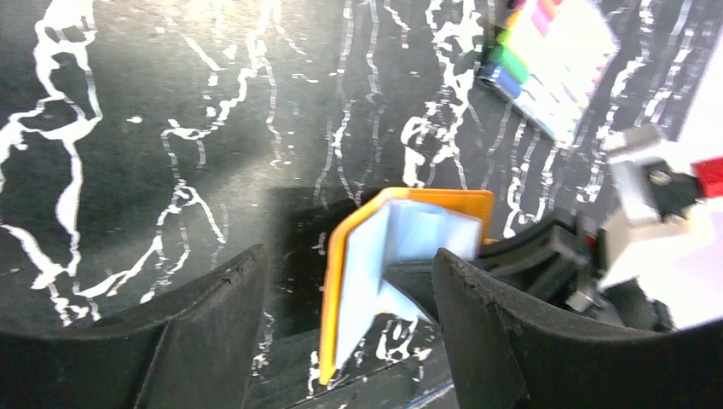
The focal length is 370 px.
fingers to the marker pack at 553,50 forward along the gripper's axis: 19.2 cm
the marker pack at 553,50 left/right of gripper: right
